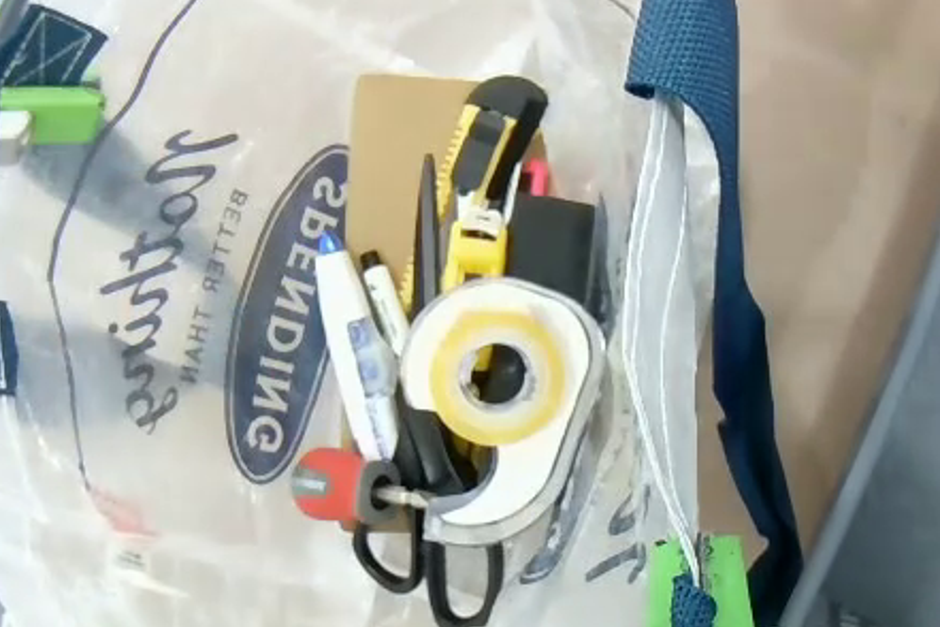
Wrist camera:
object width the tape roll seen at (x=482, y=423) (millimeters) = 36
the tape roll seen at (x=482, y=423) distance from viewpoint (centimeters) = 21.9
